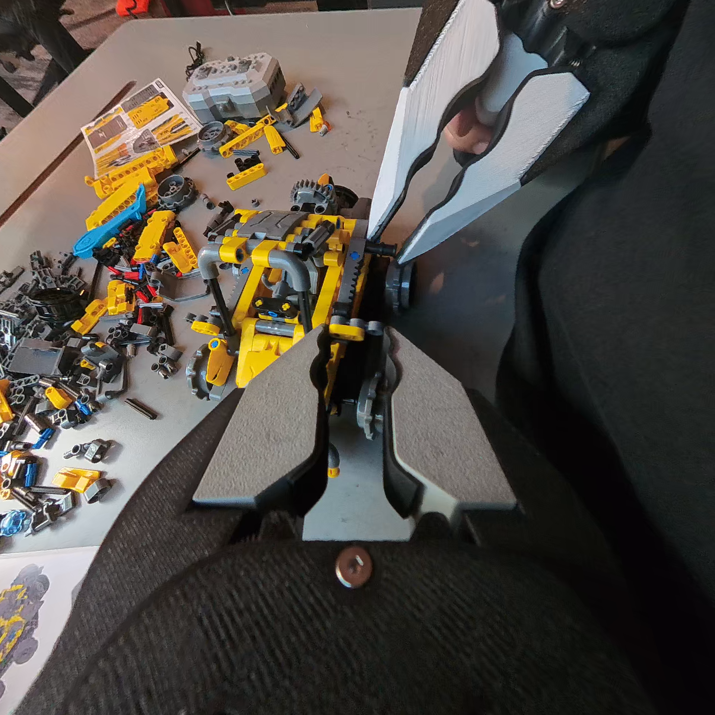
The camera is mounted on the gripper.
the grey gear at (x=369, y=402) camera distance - 14.9 cm
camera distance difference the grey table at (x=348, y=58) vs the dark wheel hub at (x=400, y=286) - 16.0 cm
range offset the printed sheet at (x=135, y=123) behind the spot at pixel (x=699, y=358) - 28.6 cm
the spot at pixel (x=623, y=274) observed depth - 12.7 cm
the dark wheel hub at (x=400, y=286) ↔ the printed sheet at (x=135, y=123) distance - 45.1 cm
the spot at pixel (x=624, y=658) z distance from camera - 4.3 cm
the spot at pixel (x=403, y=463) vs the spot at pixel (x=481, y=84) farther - The spot at pixel (x=481, y=84)
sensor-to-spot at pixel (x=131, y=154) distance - 33.7 cm
